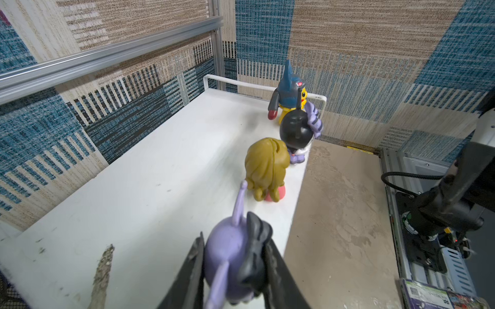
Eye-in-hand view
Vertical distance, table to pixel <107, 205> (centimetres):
0.0
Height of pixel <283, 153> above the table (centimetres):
4.9
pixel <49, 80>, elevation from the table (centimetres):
3.2
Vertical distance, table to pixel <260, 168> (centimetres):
4.1
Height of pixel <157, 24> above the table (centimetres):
6.3
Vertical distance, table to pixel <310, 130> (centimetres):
4.7
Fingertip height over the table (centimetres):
3.8
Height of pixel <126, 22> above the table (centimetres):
7.9
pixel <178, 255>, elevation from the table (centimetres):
0.0
